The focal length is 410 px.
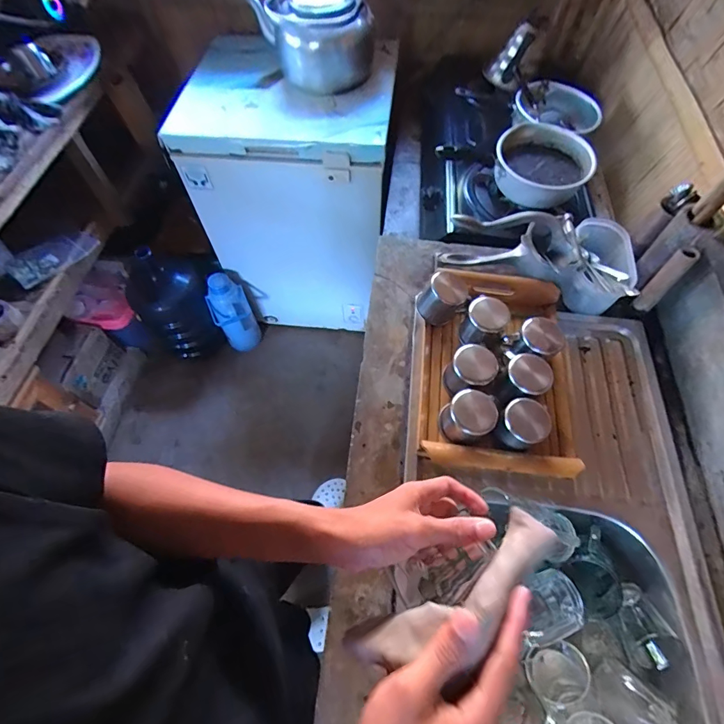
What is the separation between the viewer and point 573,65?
1267 millimetres

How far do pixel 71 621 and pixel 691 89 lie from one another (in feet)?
4.037

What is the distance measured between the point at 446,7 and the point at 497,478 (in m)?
1.312

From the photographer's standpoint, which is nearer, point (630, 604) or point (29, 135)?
point (630, 604)

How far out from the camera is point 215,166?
1.136 meters

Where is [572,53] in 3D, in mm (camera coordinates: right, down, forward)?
(647, -950, 1249)

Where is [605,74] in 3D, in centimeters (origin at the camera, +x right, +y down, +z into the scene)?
(69.4, -81.7, 115.3)

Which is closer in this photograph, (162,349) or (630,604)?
(630,604)

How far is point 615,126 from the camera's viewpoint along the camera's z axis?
102.8 centimetres

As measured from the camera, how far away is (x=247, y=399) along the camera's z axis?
162.1 centimetres

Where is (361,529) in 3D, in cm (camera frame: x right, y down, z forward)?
(-0.1, 13.8, 33.4)

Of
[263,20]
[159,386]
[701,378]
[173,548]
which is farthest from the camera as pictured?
[159,386]

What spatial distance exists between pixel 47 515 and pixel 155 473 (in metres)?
0.156

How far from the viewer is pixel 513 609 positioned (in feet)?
0.927

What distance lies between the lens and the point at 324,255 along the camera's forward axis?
1438 millimetres

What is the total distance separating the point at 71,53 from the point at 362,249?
107.8 centimetres

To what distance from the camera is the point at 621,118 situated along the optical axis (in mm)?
1011

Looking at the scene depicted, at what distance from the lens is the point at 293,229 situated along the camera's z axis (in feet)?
4.460

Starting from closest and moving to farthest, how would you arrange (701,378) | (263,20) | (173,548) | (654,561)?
(173,548) < (654,561) < (701,378) < (263,20)

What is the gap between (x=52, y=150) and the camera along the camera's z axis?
1064 millimetres

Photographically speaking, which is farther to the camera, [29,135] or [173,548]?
[29,135]

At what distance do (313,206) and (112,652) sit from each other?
119.0 cm

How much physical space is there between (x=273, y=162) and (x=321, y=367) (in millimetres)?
786
